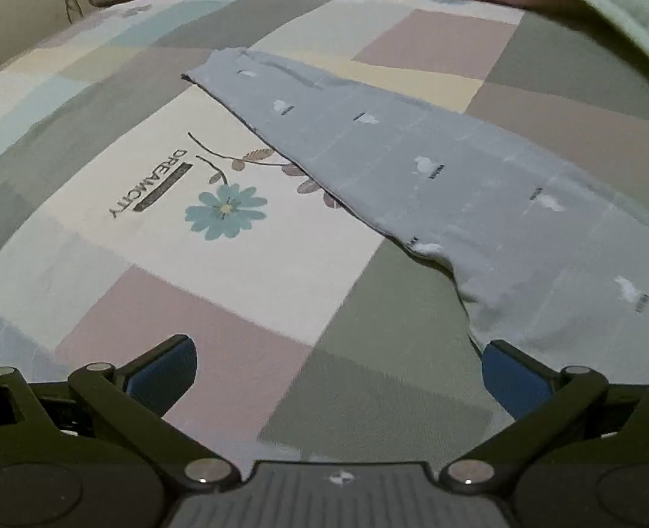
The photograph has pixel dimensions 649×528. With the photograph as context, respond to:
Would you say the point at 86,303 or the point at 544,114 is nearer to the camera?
the point at 86,303

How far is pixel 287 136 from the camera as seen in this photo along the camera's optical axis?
424mm

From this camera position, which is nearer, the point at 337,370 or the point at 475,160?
the point at 337,370

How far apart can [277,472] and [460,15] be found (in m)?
0.723

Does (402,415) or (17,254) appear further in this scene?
(17,254)

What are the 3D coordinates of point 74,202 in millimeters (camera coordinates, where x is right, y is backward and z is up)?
(-257, -404, 59)

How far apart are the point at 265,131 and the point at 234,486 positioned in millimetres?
416

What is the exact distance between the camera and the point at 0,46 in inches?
48.78

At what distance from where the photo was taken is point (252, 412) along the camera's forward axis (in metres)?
0.245

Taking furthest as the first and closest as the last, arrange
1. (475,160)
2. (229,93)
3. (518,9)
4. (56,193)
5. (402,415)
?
(518,9) → (229,93) → (56,193) → (475,160) → (402,415)

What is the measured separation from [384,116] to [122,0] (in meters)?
1.090

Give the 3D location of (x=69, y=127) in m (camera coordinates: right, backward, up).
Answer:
(-0.355, -0.524, 0.182)

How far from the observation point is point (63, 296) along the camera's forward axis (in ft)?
1.059

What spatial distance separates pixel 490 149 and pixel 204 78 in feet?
1.233

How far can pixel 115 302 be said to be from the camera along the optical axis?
1.030 ft

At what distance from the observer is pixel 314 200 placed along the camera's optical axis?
35.9 cm

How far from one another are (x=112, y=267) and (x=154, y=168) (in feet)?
0.421

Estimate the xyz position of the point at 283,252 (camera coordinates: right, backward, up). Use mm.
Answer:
(-30, -324, 8)

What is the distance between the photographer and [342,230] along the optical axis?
0.332 metres

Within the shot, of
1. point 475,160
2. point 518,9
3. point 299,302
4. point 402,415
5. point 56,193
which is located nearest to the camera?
point 402,415

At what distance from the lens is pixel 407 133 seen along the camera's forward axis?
399 mm

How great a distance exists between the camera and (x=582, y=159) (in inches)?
13.57

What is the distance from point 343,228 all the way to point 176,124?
264 mm
